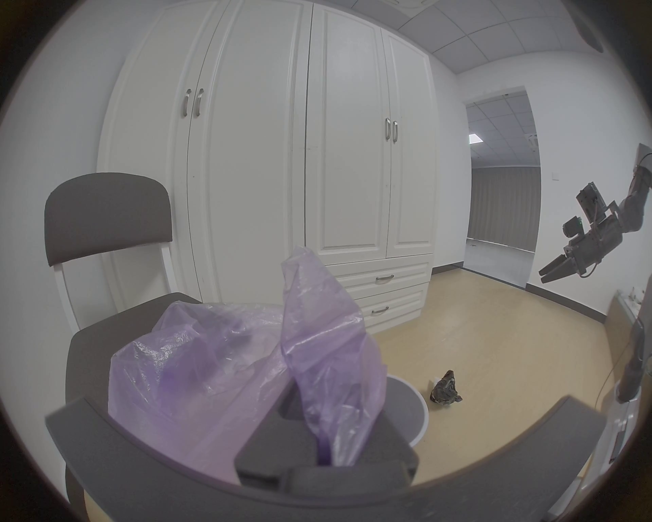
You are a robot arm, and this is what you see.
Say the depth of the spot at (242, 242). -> It's roughly 56.6 centimeters from the lens.
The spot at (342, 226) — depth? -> That's 69.3 centimeters.
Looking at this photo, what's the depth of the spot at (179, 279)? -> I'd estimate 50.4 centimeters.
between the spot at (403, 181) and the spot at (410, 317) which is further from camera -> My answer is the spot at (410, 317).
